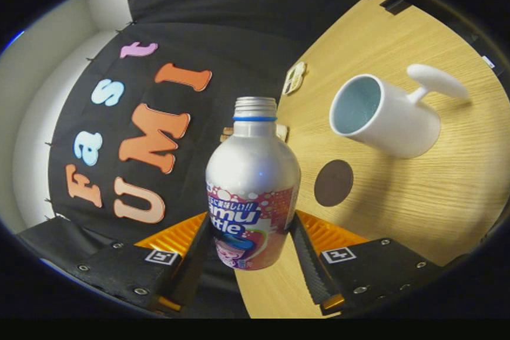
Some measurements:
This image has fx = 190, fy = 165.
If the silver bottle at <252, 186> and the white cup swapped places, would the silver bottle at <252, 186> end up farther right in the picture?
Yes

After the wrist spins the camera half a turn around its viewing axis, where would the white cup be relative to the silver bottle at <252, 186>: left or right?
Left

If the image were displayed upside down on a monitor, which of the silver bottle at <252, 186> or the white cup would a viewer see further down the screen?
The white cup

